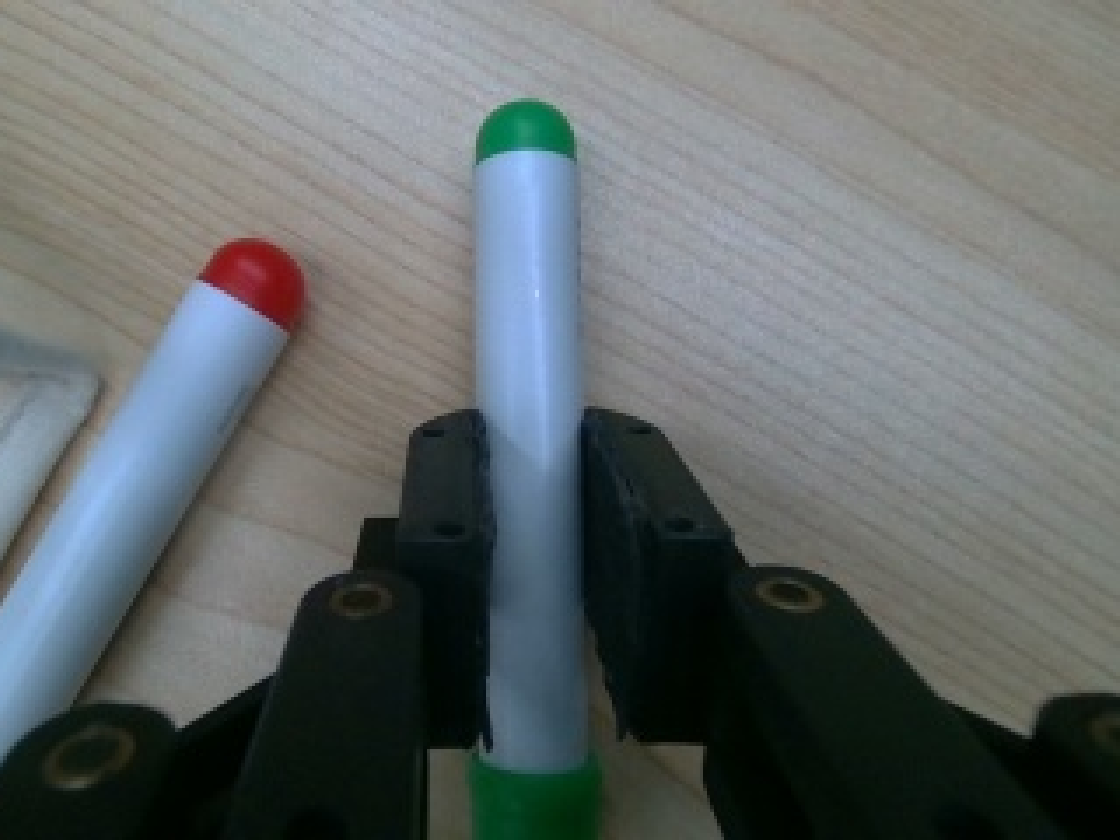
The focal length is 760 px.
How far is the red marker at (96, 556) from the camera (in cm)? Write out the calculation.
Physical span ≈ 1.4 cm
Edge pixels: (51, 529), (141, 583)
Apparent span = sqrt((141 - 51)^2 + (583 - 529)^2) = 105 px
Depth = focal length * physical span / apparent span = 760 * 1.4 / 105 = 10.1 cm
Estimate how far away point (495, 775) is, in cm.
8.3
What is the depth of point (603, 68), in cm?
11.8
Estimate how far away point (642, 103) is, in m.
0.117
